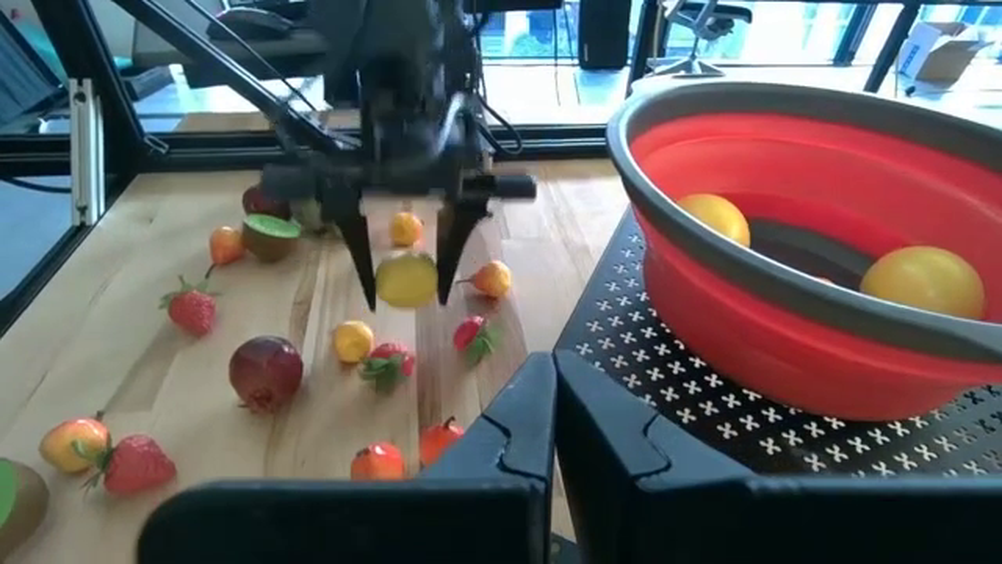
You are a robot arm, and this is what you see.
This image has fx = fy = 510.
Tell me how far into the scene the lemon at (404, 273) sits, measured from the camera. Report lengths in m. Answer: ~0.358 m
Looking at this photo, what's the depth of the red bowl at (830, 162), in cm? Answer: ~27.0 cm
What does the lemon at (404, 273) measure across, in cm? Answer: ~4.3 cm
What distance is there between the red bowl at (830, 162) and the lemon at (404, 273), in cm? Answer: ~26.8 cm
